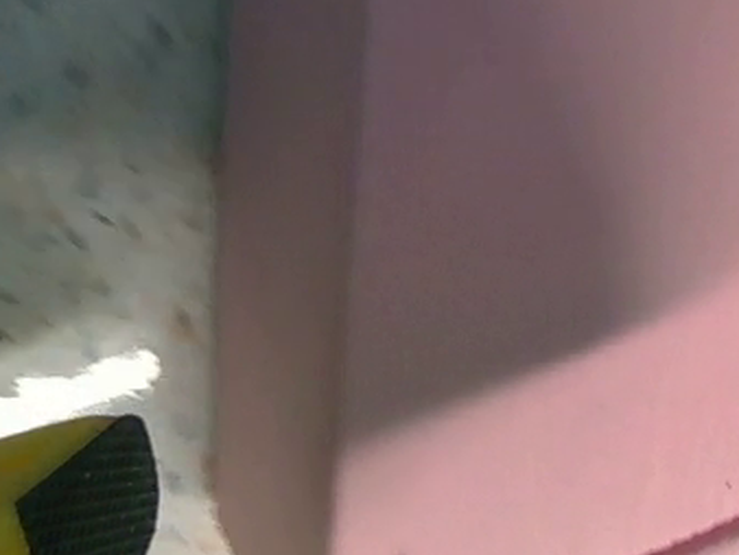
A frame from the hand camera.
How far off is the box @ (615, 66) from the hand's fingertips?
4.6 cm
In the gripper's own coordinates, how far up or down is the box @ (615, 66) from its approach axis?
up by 3.8 cm
